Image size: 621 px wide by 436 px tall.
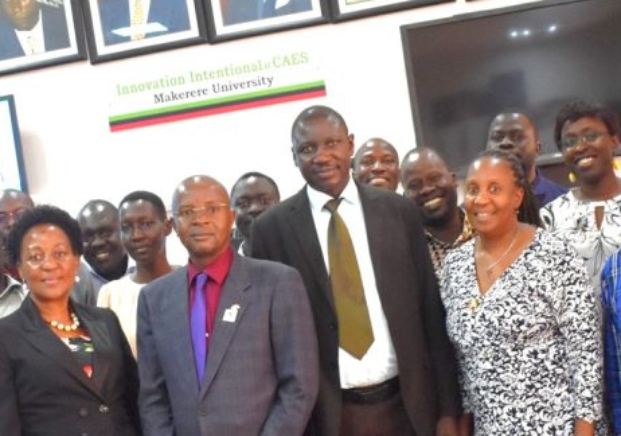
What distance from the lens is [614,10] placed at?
18.1ft

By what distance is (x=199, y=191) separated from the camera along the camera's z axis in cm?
299

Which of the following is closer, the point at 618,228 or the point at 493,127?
the point at 618,228

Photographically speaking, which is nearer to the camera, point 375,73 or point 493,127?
point 493,127

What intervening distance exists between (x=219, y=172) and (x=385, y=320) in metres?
3.02

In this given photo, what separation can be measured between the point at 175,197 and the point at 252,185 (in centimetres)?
168

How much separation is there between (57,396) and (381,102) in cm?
333

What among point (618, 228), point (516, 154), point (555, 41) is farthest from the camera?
point (555, 41)

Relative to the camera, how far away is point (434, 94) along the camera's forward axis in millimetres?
5649

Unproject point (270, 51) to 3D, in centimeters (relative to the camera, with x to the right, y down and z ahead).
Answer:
(-21, -90, 586)

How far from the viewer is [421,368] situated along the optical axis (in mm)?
3046

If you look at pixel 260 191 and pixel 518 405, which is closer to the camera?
pixel 518 405

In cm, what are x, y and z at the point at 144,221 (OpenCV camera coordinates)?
(-60, 1, 392)

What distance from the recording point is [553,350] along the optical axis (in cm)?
289

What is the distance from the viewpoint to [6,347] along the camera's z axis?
2826 mm

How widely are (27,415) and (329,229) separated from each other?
3.35ft

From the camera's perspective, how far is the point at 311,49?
5.81 m

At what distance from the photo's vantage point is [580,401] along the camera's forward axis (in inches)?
112

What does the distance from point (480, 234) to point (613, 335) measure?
19.1 inches

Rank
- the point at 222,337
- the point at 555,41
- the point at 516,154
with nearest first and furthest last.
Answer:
1. the point at 222,337
2. the point at 516,154
3. the point at 555,41

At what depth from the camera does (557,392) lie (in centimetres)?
288

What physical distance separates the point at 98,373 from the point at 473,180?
1.17 m

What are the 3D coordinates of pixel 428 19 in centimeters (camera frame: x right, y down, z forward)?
(63, -106, 570)
